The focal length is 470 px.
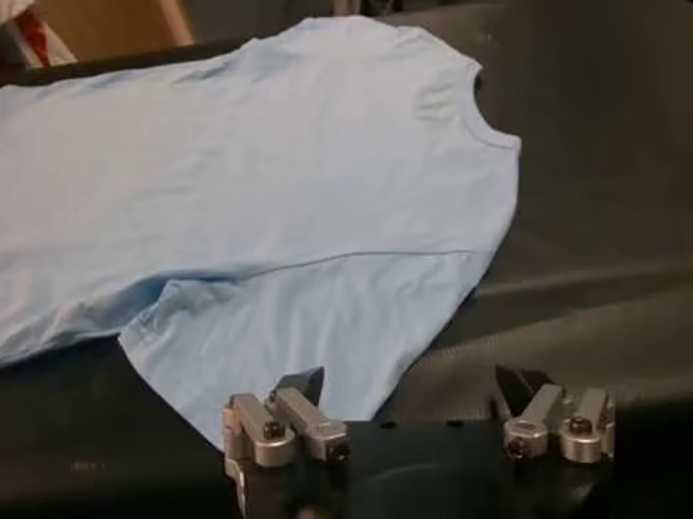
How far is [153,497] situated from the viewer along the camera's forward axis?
0.228 metres

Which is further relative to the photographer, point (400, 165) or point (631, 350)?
point (400, 165)

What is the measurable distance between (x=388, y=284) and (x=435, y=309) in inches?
1.39

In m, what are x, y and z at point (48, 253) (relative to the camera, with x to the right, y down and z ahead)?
(-0.223, -0.005, 0.369)

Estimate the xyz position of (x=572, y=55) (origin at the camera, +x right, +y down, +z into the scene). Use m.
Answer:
(0.239, -0.216, 0.472)

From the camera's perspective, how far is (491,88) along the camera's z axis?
44.9 cm

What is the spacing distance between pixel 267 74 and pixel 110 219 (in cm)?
25.1

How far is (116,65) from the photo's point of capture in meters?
0.629

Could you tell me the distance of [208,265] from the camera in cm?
31.0

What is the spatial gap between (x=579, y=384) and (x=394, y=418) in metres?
0.096

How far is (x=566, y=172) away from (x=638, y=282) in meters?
0.115

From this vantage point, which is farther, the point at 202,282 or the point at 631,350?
the point at 202,282

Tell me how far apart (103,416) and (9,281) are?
0.159m

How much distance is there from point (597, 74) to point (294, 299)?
37.8 cm

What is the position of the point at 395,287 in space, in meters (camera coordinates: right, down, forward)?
(0.031, 0.017, 0.289)

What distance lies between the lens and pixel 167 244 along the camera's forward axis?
35.4cm

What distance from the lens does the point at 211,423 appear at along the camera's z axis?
246 millimetres

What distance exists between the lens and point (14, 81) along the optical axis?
64.1 centimetres

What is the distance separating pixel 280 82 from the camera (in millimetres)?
519

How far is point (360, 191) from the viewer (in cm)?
36.3

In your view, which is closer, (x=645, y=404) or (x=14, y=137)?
(x=645, y=404)

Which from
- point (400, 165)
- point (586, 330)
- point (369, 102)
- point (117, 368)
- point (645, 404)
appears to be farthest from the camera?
point (369, 102)

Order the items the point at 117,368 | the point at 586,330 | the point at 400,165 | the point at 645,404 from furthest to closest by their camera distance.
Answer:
1. the point at 400,165
2. the point at 117,368
3. the point at 586,330
4. the point at 645,404
